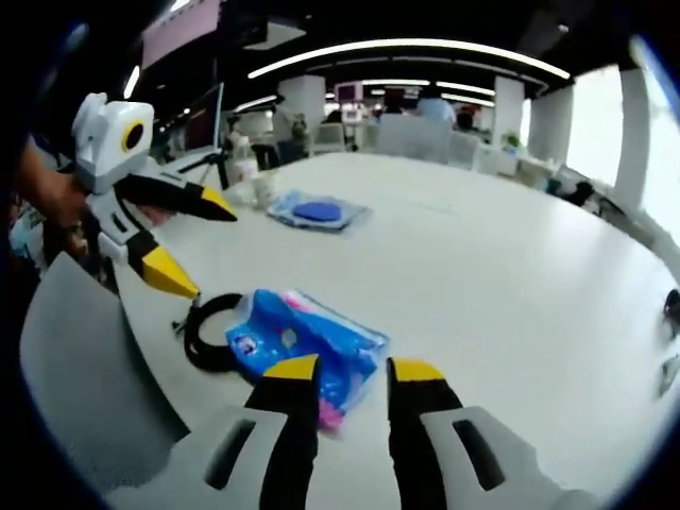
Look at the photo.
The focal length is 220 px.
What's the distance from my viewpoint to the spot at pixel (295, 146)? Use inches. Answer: about 129.1 in
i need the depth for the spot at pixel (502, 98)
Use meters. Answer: about 3.265 m
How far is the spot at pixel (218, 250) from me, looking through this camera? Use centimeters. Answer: about 35.9 cm
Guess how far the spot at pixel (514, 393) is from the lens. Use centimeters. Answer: about 14.3 cm
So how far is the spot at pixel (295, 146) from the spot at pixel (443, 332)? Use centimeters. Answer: about 374.5 cm
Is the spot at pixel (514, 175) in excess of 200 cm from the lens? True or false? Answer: true
